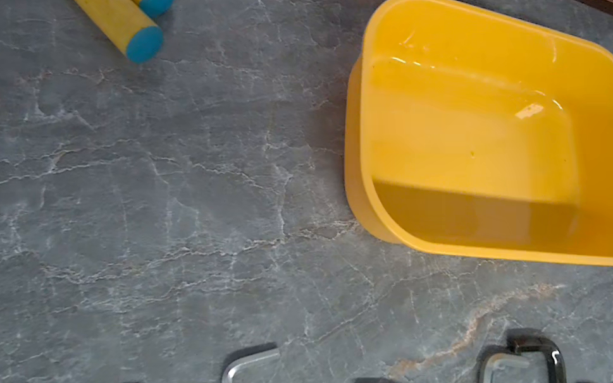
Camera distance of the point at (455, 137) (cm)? About 33.3 cm
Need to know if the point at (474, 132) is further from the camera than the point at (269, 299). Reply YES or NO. YES
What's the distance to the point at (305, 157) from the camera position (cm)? About 30.1 cm
